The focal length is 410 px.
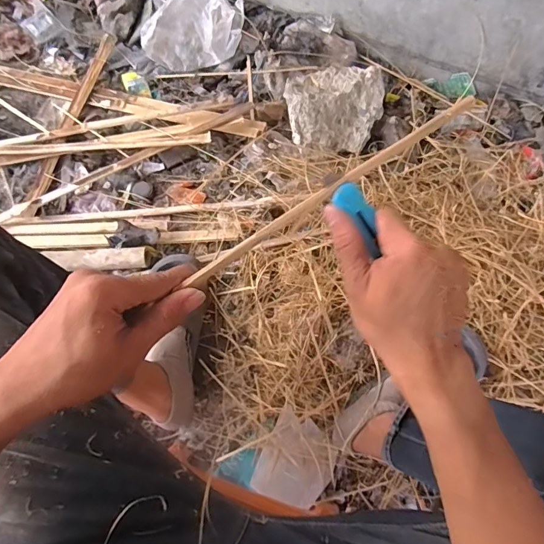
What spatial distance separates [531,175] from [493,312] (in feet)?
1.313

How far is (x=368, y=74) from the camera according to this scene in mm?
875

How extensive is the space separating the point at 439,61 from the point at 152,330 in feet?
3.231

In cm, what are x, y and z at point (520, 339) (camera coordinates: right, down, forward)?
(47.5, 12.7, 77.6)

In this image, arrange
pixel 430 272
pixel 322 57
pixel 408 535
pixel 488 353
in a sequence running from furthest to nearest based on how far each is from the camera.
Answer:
1. pixel 322 57
2. pixel 488 353
3. pixel 408 535
4. pixel 430 272

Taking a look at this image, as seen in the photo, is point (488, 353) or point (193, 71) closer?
point (488, 353)

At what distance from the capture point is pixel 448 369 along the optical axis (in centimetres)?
29.6

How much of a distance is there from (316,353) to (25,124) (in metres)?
0.847

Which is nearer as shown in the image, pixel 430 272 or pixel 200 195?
pixel 430 272

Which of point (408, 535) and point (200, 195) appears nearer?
point (408, 535)

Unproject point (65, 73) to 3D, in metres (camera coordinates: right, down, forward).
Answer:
(-0.506, -0.489, 1.005)

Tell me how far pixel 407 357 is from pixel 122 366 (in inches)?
7.92

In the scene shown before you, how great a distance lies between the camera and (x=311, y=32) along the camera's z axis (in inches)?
37.84

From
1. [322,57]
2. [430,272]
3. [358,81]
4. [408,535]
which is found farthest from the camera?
[322,57]

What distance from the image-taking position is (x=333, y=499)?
0.707 m

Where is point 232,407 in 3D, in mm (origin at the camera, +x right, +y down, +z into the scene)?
(-71, 245, 771)

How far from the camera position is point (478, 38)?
86.0cm

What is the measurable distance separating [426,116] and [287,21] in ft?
1.364

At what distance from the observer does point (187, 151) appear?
3.033 ft

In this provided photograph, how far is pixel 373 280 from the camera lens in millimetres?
302

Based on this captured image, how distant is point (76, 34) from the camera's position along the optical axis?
3.461 ft

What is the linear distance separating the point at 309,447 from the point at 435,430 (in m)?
0.494

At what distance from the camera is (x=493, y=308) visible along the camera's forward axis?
2.547 ft
